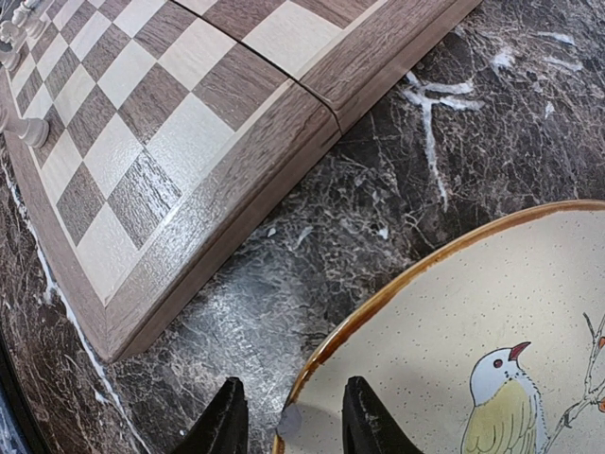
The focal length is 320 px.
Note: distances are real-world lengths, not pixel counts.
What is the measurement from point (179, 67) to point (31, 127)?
10.0 centimetres

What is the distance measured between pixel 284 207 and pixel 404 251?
0.051 meters

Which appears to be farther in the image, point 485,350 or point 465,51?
point 465,51

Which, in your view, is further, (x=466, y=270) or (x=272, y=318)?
(x=272, y=318)

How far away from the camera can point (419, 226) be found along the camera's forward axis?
11.8 centimetres

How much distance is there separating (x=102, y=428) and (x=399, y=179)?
0.215 metres

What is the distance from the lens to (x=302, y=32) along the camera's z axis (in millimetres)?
109

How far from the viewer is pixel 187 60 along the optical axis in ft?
0.398

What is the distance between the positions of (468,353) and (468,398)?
1.9 centimetres

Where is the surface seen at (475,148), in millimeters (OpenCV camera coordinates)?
(73, -32, 114)

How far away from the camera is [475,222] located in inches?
4.41

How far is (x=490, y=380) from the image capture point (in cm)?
9.5

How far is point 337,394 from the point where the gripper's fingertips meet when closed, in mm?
15

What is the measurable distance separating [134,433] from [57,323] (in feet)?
0.278

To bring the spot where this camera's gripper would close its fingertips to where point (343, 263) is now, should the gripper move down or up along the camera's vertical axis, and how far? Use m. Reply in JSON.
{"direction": "up", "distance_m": 0.038}

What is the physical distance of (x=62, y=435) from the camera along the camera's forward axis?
15.8 cm

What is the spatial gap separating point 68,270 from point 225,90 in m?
0.112

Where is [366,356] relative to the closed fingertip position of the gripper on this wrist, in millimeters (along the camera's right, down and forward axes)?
(23, -10, 5)

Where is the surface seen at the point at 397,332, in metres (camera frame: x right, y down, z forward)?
(0.034, 0.034, 0.098)

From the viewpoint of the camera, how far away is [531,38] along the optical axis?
109 millimetres

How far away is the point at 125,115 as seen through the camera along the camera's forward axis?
12.8 cm

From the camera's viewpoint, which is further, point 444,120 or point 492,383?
point 444,120

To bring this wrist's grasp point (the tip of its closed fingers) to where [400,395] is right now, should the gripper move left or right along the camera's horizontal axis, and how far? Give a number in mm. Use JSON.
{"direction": "right", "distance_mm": 38}

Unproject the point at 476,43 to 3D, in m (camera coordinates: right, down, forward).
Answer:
(0.084, -0.084, 0.116)

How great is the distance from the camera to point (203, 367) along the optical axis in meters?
0.134
